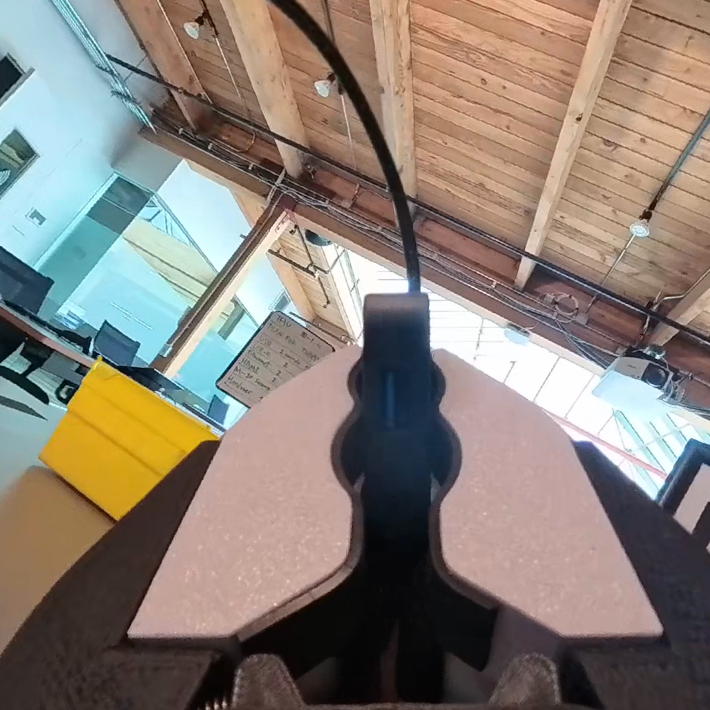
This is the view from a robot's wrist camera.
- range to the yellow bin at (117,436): 477 mm.
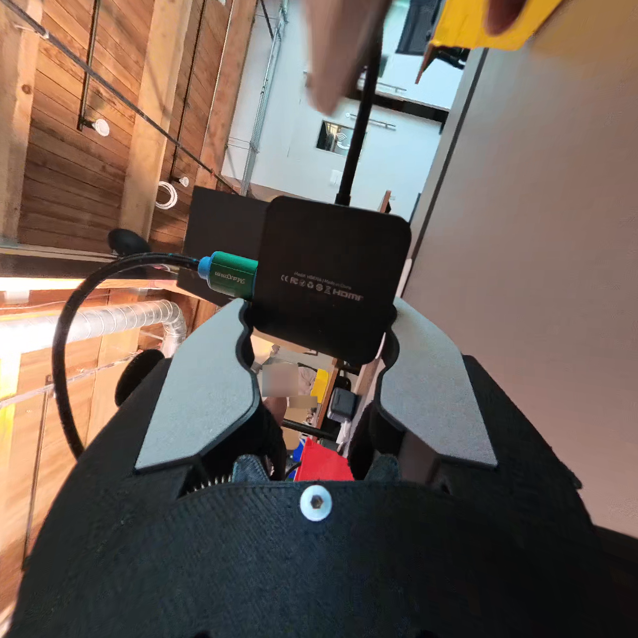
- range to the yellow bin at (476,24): 300 mm.
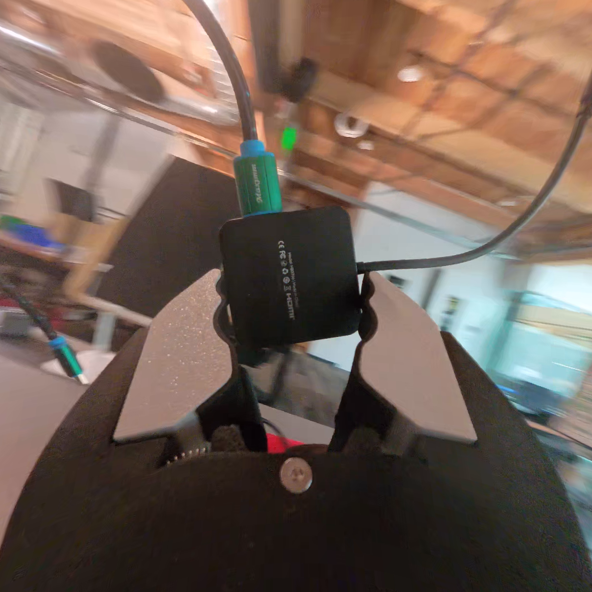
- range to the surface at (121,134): 4617 mm.
